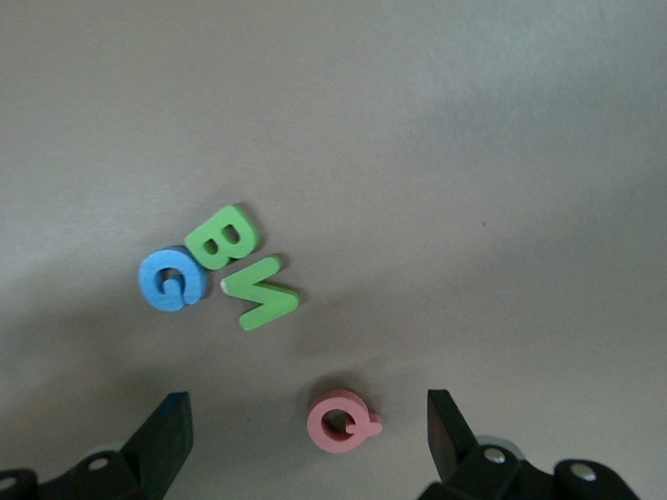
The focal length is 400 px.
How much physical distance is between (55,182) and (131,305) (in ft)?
0.236

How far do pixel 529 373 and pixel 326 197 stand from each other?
138 millimetres

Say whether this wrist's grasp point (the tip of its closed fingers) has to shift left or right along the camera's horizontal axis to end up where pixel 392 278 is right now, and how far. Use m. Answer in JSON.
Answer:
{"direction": "right", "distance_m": 0.039}

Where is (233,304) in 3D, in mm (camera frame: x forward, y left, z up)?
(207, 52, -27)

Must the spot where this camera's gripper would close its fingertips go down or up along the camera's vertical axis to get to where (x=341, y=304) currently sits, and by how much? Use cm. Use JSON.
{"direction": "up", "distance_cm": 3.3}

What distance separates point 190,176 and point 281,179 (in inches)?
1.78

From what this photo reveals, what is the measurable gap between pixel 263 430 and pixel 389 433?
6.8 centimetres

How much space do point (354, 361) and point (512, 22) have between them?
17.8cm

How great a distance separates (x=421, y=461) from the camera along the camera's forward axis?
8.62 inches

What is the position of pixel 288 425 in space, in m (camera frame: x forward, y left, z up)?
(0.218, 0.026, -0.094)

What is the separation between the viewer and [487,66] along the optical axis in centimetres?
18.3

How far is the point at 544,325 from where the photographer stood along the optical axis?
0.203 m

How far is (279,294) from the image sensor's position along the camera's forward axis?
0.196m

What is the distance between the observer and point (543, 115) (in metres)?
0.186

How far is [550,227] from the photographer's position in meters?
0.194

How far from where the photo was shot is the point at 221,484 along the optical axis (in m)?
0.227

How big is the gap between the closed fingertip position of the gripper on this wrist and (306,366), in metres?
0.047

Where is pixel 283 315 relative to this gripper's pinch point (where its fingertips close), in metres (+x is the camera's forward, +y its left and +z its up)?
(0.043, 0.016, 0.027)

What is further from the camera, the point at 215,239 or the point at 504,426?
the point at 504,426

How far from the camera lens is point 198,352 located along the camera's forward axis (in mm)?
212

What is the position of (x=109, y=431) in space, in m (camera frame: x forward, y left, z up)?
(0.223, 0.126, -0.101)

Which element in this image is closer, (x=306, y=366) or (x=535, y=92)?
(x=535, y=92)

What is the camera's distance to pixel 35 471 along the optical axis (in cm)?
22.9

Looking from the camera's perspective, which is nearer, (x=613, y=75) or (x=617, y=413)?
(x=613, y=75)

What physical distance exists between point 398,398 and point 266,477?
8.8 centimetres
